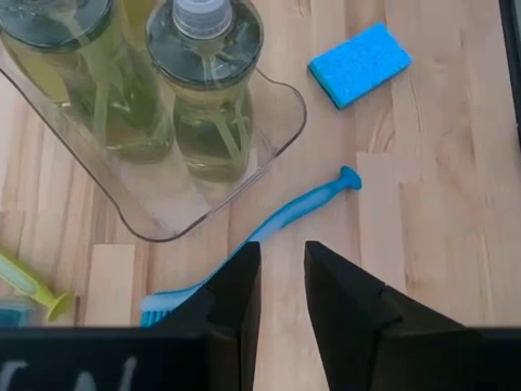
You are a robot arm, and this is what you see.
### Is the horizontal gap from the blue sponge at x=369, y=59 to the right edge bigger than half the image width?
no

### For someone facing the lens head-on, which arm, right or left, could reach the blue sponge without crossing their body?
left

